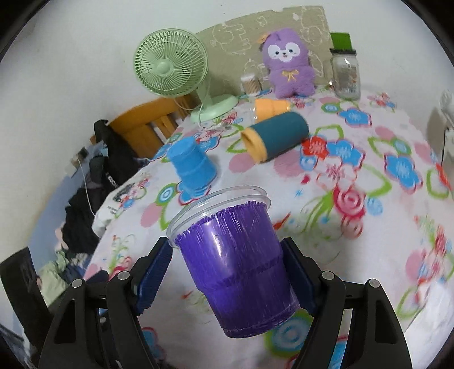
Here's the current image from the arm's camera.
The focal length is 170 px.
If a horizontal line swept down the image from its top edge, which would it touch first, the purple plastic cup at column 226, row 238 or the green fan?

the green fan

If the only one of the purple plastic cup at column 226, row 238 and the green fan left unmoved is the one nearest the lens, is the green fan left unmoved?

no

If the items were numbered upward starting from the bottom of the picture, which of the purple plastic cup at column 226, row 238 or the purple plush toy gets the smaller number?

the purple plastic cup

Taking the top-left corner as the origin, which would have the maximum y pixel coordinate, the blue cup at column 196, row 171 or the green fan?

the blue cup

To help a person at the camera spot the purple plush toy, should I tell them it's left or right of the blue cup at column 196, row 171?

right

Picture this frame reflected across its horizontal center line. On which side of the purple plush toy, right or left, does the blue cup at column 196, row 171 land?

left

